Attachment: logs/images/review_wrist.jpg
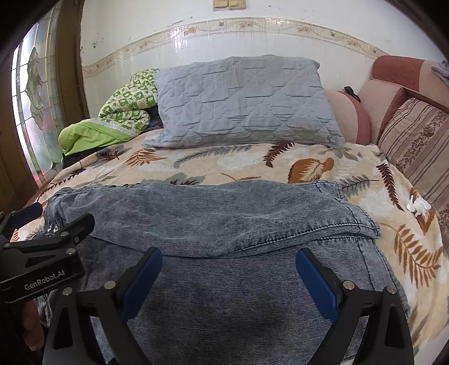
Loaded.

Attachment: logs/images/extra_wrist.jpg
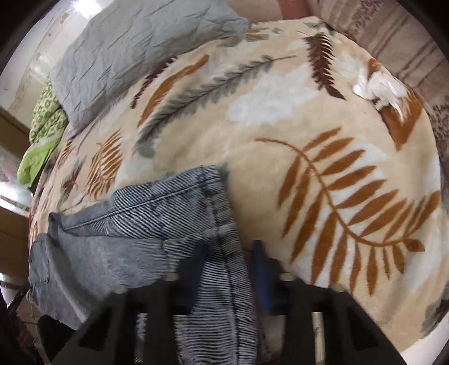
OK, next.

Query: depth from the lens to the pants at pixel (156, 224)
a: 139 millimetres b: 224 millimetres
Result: a
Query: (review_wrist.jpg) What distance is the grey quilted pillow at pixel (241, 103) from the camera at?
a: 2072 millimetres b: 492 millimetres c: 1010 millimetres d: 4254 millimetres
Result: b
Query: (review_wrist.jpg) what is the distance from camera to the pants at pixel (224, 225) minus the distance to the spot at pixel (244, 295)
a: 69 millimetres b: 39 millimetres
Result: a
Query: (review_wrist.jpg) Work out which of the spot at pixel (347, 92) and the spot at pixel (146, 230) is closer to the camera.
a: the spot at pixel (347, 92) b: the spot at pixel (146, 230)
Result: b
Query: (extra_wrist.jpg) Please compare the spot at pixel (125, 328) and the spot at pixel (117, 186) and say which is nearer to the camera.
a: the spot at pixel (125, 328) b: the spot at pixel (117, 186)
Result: a
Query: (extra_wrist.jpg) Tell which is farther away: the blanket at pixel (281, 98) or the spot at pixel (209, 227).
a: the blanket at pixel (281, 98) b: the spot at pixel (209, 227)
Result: a
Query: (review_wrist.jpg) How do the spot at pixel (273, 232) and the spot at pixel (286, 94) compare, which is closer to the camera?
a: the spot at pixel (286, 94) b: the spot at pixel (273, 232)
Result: b
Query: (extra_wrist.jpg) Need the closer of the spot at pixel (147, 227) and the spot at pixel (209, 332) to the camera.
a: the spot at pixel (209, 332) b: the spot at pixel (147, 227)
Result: a
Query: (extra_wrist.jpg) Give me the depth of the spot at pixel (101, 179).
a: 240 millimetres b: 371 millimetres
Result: a
